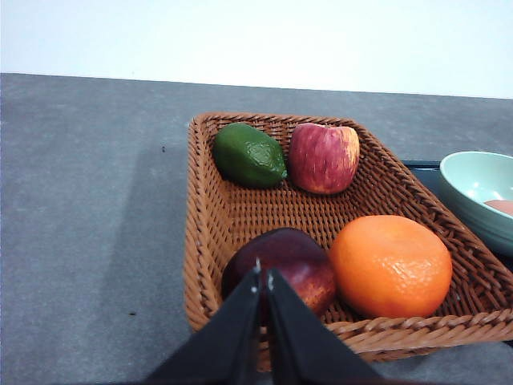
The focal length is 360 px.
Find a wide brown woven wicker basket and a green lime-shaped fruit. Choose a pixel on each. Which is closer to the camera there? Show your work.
Wide brown woven wicker basket: at (201, 241), depth ≈ 21.8 cm
Green lime-shaped fruit: at (249, 155), depth ≈ 34.8 cm
Depths: 21.8 < 34.8
Closer: wide brown woven wicker basket
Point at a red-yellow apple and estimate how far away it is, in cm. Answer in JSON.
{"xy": [325, 157], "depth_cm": 33.8}
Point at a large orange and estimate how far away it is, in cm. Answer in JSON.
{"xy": [392, 265], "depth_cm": 21.6}
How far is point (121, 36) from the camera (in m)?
0.630
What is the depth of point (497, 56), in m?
0.769
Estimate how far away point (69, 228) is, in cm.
31.4
